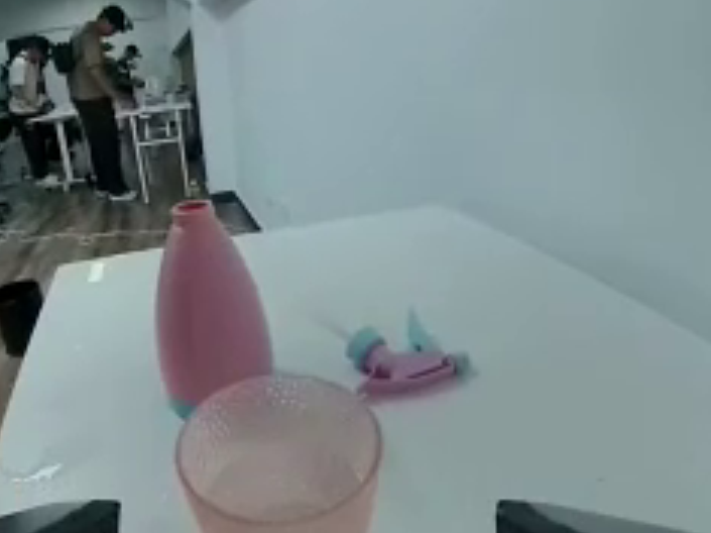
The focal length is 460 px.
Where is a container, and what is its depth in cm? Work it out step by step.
Location: (213, 301)
Edge pixels: (154, 313), (258, 292)
Apparent size = √((258 - 154)² + (313 - 292)²) = 106 px
Real size ≈ 7.0 cm
Depth = focal length × real size / apparent size = 460 × 7.0 / 106 = 30.4 cm
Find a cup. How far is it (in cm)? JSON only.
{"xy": [279, 480], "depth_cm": 21.1}
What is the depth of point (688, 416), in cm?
27.3
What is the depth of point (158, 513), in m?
0.248
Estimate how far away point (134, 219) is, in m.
3.306
